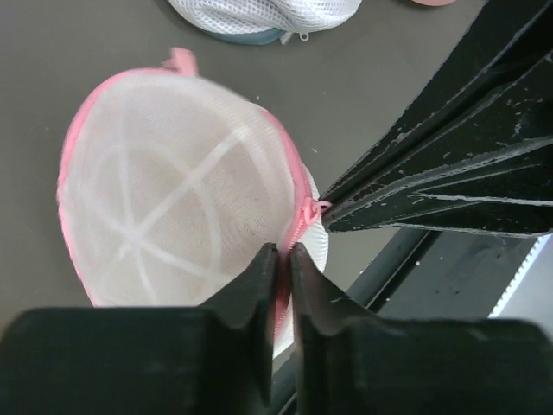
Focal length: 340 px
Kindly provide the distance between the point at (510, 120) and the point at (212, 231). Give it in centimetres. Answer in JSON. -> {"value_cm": 11.1}
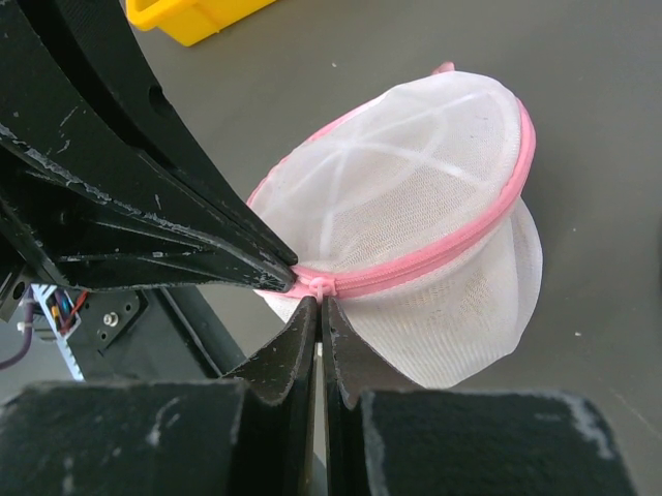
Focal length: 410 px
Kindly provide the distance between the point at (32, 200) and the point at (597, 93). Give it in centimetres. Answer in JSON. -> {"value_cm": 31.4}
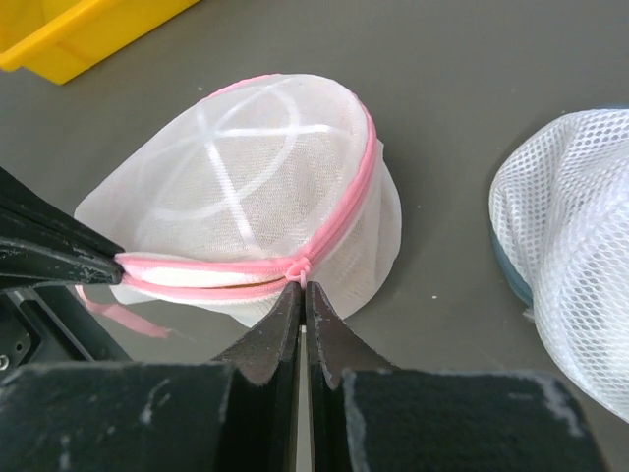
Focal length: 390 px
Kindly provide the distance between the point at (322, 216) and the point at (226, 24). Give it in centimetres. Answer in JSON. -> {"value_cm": 29.6}
